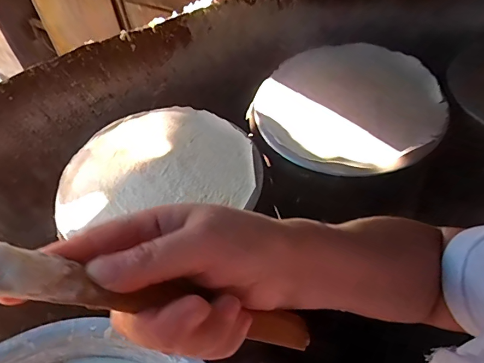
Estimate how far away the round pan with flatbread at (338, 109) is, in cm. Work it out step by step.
Edges: (250, 110), (448, 109)
Real span ≈ 40.6 cm
Apparent span = sqrt((448 - 250)^2 + (110 - 109)^2) = 198 px
Focal length ≈ 410 px
Distance = focal length * real span / apparent span = 410 * 40.6 / 198 = 84.1 cm
